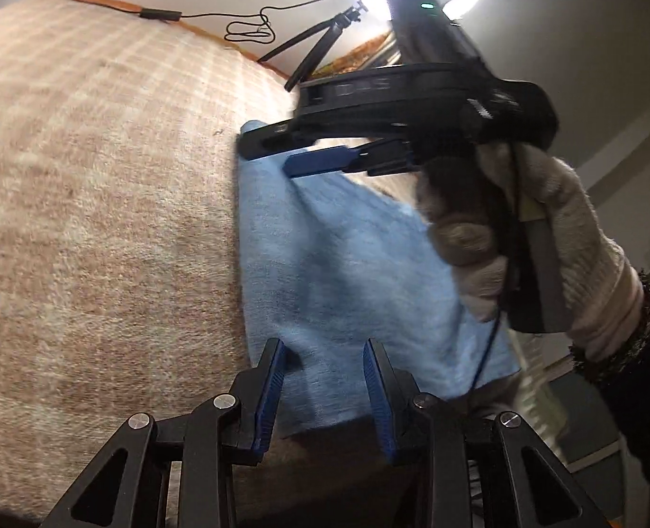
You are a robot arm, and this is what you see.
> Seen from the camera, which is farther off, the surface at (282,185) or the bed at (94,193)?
The surface at (282,185)
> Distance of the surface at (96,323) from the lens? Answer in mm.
79 mm
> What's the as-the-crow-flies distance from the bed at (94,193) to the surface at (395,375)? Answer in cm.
14.7 cm
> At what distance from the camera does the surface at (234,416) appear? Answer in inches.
2.7 in
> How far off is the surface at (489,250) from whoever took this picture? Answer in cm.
9.7 cm
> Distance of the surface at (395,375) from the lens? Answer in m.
0.092 m
